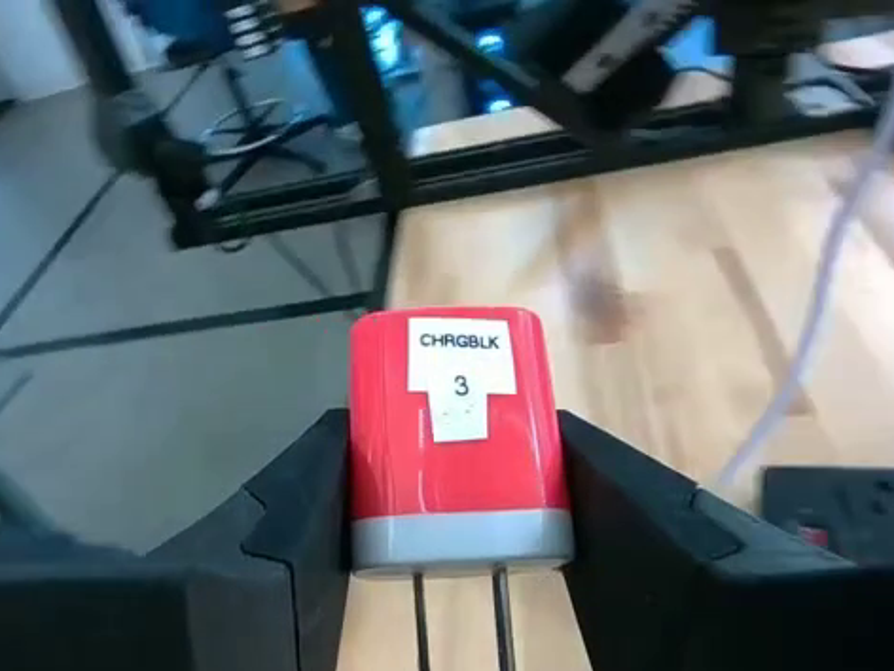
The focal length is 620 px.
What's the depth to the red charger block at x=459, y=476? 8.7 cm.
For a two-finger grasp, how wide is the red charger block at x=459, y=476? 3.1 cm.
